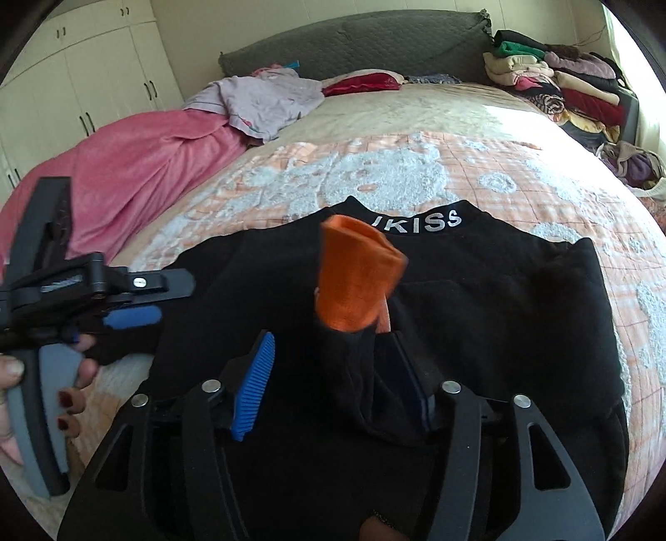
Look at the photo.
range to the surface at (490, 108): 62.8 centimeters
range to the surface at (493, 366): 13.7 centimeters
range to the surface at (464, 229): 22.3 centimeters
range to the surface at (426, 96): 81.1 centimeters
